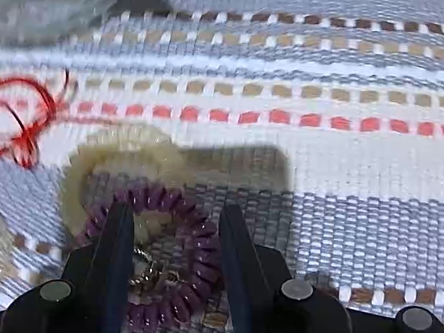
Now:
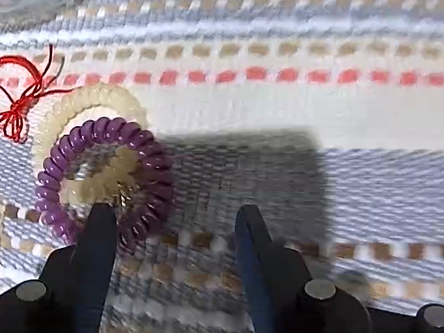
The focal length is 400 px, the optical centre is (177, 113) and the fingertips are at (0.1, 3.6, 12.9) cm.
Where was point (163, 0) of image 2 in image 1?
[184, 32]
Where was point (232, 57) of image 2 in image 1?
[255, 97]
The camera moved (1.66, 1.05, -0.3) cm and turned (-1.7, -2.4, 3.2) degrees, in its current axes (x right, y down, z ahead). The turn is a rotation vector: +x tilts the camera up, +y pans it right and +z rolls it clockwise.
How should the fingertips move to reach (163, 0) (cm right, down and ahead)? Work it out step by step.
Match in image 1: (184, 32)
Lens distortion: small
With the camera's turn undone = (184, 32) rotated by (1.7, 2.4, -3.2) degrees = (196, 19)
Disparity in x = 196 − 163 = 33 px
Pixels from centre = 196 − 177 = 19 px
Depth = (focal length × move right − pixels from centre × move ahead) ÷ disparity = (400 × 1.66 − 19 × (-0.3)) ÷ 33 = (664 − (-5.7)) ÷ 33 = 669.7 ÷ 33 = 20.3 cm
Right of the camera ≈ -0.8 cm
Down from the camera ≈ -5.9 cm
Offset = (right, down, depth) − fingertips = (-0.8, -5.9, 20.3) − (0.1, 3.6, 12.9) = (-0.9, -9.5, 7.4) cm
Between the fingers? no
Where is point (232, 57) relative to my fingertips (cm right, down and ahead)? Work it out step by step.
Match in image 1: (255, 97)
Lens distortion: small
With the camera's turn undone = (255, 97) rotated by (1.7, 2.4, -3.2) degrees = (271, 80)
Disparity in x = 271 − 232 = 39 px
Pixels from centre = 271 − 177 = 94 px
Depth = (focal length × move right − pixels from centre × move ahead) ÷ disparity = (400 × 1.66 − 94 × (-0.3)) ÷ 39 = (664 − (-28.2)) ÷ 39 = 692.2 ÷ 39 = 17.7 cm
Right of the camera = (x − centre x) × depth ÷ focal length = (232 − 177) × 17.7 ÷ 400 = 2.4 cm
Down from the camera = (y − centre y) × depth ÷ focal length = (57 − 113) × 17.7 ÷ 400 = -2.5 cm
Offset = (right, down, depth) − fingertips = (2.4, -2.5, 17.7) − (0.1, 3.6, 12.9) = (2.3, -6.1, 4.8) cm
Between the fingers? no
